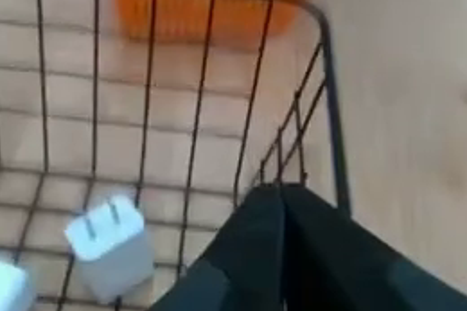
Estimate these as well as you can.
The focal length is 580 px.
1. how wide would u say the small white plug-in charger block located at (105, 234) is
Use a full sentence.
A gripper closing on the small white plug-in charger block located at (105, 234) needs an opening of about 33 millimetres.
2. From this vantage point, how far off is the small white plug-in charger block located at (105, 234)? Use a full sentence.
The camera's distance to the small white plug-in charger block located at (105, 234) comes out to 268 millimetres.
